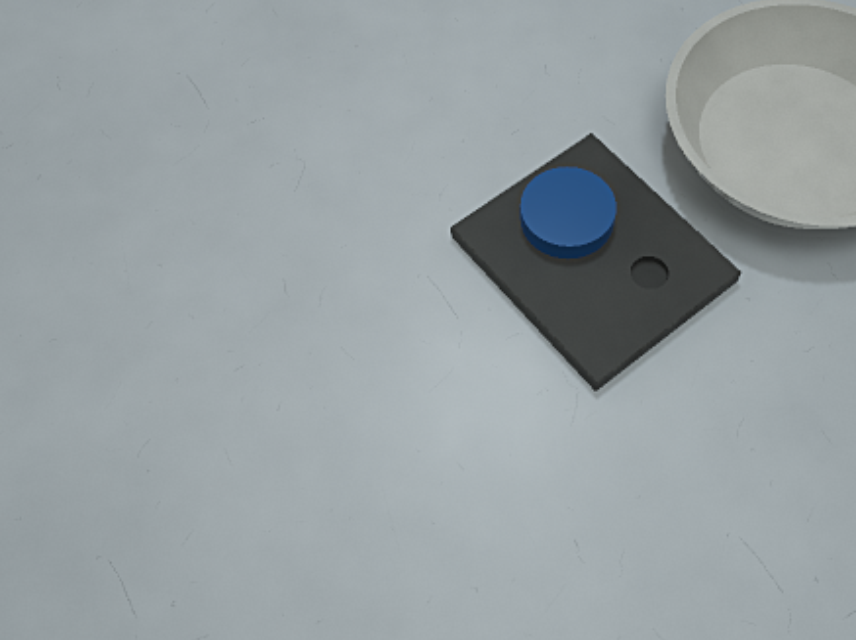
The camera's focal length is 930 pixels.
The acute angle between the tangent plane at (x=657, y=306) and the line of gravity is 90°.
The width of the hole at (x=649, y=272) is 16 mm.
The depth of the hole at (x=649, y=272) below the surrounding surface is 4 mm.
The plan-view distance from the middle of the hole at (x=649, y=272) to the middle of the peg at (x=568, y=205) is 43 mm.
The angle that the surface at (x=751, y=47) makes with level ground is 57°.
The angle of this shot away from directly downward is 28°.
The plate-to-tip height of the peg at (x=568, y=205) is 10 mm.
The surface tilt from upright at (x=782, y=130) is 90°.
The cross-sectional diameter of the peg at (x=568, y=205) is 40 mm.
